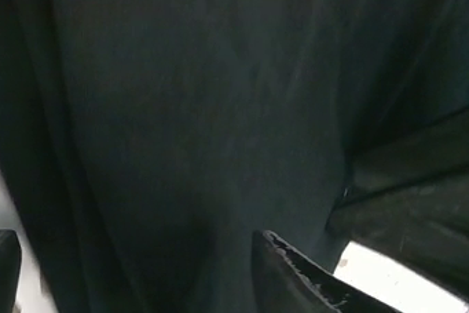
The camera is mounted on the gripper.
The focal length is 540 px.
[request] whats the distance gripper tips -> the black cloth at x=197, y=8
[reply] about 0.066 meters
